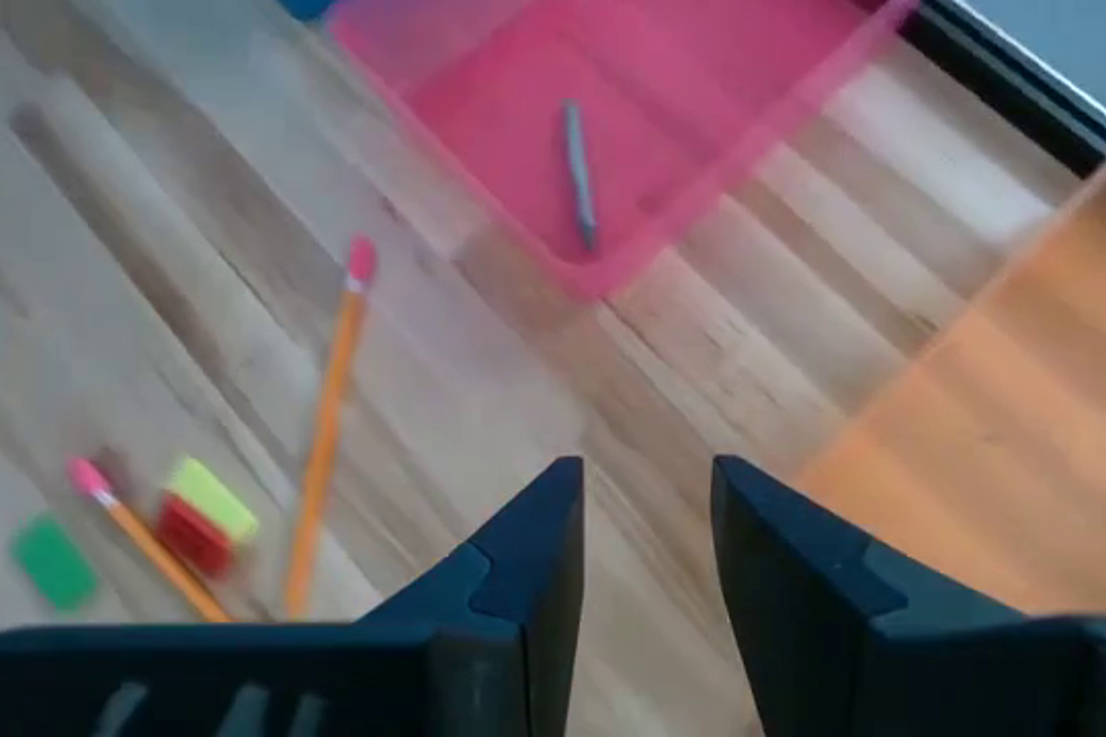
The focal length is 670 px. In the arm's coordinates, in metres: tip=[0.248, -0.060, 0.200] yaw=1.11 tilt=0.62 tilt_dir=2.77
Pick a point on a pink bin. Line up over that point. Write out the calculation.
Pink bin: at (695, 78)
Going straight down, the gripper lands at: (647, 525)
Gap right in the picture ≈ 0.031 m
Gap up in the picture ≈ 0.243 m
Picture right, in the arm's axes = (cos(yaw), sin(yaw)) = (cos(1.11), sin(1.11)) = (0.445, 0.896)
Picture up, in the arm's axes = (-sin(yaw), cos(yaw)) = (-0.896, 0.445)
Move = gap right × picture right + gap up × picture up = 0.031 × (0.445, 0.896) + 0.243 × (-0.896, 0.445) = (-0.204, 0.136) m
New position = tip + move = (0.248, -0.060) + (-0.204, 0.136) = (0.044, 0.076) m
Distance to move = √((-0.204)² + 0.136²) = 0.245 m
Lined up before the move (within 0.02 m)? 0.245 ≥ 0.02, so no
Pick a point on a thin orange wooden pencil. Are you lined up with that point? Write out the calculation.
Thin orange wooden pencil: at (363, 248)
Going straight down, the gripper lands at: (647, 525)
Gap right in the picture ≈ -0.146 m
Gap up in the picture ≈ 0.142 m
Picture right, in the arm's axes = (cos(yaw), sin(yaw)) = (cos(1.11), sin(1.11)) = (0.445, 0.896)
Picture up, in the arm's axes = (-sin(yaw), cos(yaw)) = (-0.896, 0.445)
Move = gap right × picture right + gap up × picture up = -0.146 × (0.445, 0.896) + 0.142 × (-0.896, 0.445) = (-0.192, -0.068) m
New position = tip + move = (0.248, -0.060) + (-0.192, -0.068) = (0.056, -0.128) m
Distance to move = √((-0.192)² + (-0.068)²) = 0.204 m
Lined up (within 0.02 m)? 0.204 ≥ 0.02, so no
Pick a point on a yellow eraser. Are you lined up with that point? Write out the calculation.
Yellow eraser: at (195, 484)
Going straight down, the gripper lands at: (647, 525)
Gap right in the picture ≈ -0.220 m
Gap up in the picture ≈ 0.019 m
Picture right, in the arm's axes = (cos(yaw), sin(yaw)) = (cos(1.11), sin(1.11)) = (0.445, 0.896)
Picture up, in the arm's axes = (-sin(yaw), cos(yaw)) = (-0.896, 0.445)
Move = gap right × picture right + gap up × picture up = -0.220 × (0.445, 0.896) + 0.019 × (-0.896, 0.445) = (-0.115, -0.189) m
New position = tip + move = (0.248, -0.060) + (-0.115, -0.189) = (0.133, -0.249) m
Distance to move = √((-0.115)² + (-0.189)²) = 0.221 m
Lined up (within 0.02 m)? 0.221 ≥ 0.02, so no
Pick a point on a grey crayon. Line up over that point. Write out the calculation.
Grey crayon: at (586, 215)
Going straight down, the gripper lands at: (647, 525)
Gap right in the picture ≈ -0.028 m
Gap up in the picture ≈ 0.158 m
Picture right, in the arm's axes = (cos(yaw), sin(yaw)) = (cos(1.11), sin(1.11)) = (0.445, 0.896)
Picture up, in the arm's axes = (-sin(yaw), cos(yaw)) = (-0.896, 0.445)
Move = gap right × picture right + gap up × picture up = -0.028 × (0.445, 0.896) + 0.158 × (-0.896, 0.445) = (-0.154, 0.045) m
New position = tip + move = (0.248, -0.060) + (-0.154, 0.045) = (0.094, -0.015) m
Distance to move = √((-0.154)² + 0.045²) = 0.160 m
Lined up before the move (within 0.02 m)? 0.160 ≥ 0.02, so no
